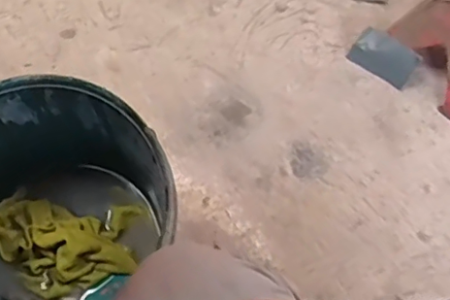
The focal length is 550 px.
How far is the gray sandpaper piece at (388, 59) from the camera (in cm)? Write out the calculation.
Edge pixels: (356, 39), (415, 73)
Actual span ≈ 12.1 cm
Span in the image = sqrt((415 - 356)^2 + (73 - 39)^2) = 68 px
Depth = focal length * actual span / span in the image = 550 * 12.1 / 68 = 97.9 cm
